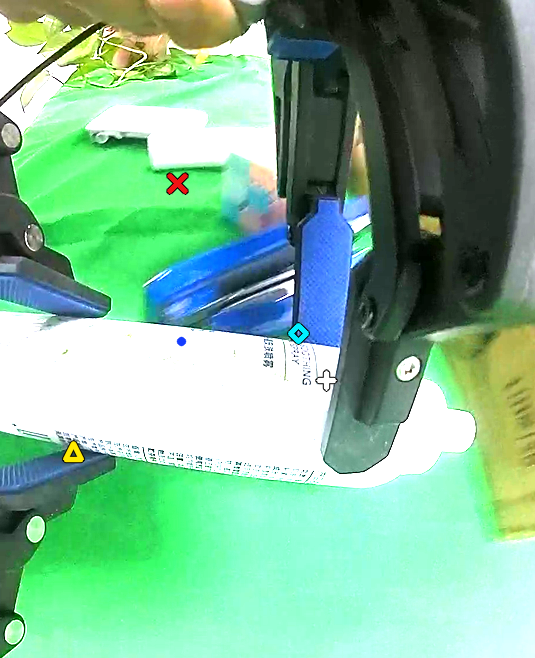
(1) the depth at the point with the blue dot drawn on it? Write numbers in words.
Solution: nine centimetres
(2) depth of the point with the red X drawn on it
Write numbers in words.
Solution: twenty-three centimetres
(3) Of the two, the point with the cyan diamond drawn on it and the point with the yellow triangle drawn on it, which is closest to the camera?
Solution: the point with the yellow triangle drawn on it
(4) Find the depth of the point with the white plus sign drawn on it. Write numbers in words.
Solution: nine centimetres
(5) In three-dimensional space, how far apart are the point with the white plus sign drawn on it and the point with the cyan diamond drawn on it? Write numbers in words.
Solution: three centimetres
